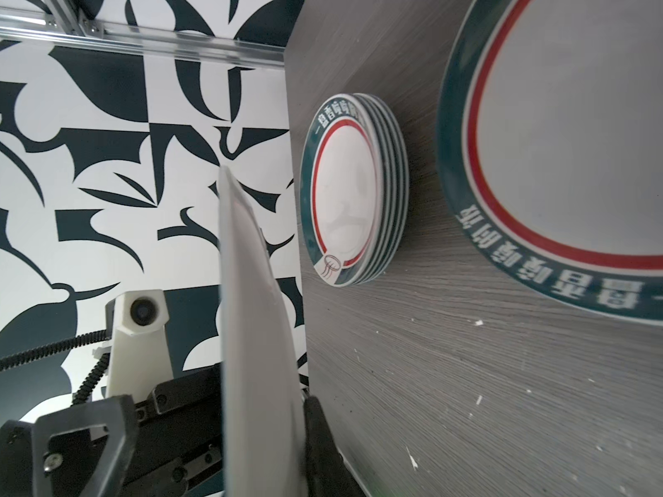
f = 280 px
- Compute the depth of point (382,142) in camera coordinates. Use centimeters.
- It's roughly 24.7 cm from the lens.
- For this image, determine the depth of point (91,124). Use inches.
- Somewhere near 18.9 in.
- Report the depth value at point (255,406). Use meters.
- The depth is 0.063 m.
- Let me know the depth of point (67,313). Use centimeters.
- Around 45.6 cm.
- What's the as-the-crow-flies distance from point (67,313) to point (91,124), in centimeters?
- 34.8 cm or so.
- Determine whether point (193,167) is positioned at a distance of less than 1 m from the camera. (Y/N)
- Y
